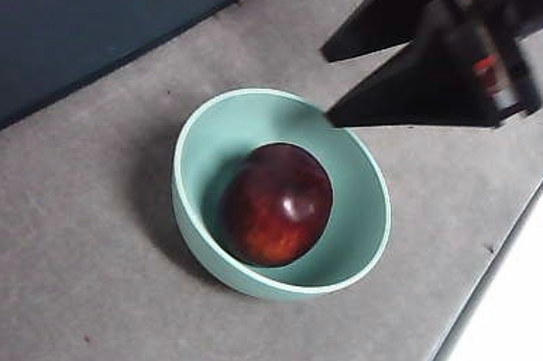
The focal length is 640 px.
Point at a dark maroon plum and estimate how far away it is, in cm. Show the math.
Pixel: (278, 199)
Opposite edges: (233, 179), (319, 235)
Size in pixels = √((319 − 233)² + (235 − 179)²) = 103 px
Real size ≈ 5.4 cm
Depth = focal length × real size ÷ size in pixels = 640 × 5.4 ÷ 103 = 33.6 cm
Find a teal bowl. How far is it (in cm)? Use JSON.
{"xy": [240, 121], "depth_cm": 35.7}
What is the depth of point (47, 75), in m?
0.353
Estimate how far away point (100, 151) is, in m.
0.353
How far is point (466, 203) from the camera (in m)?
0.469
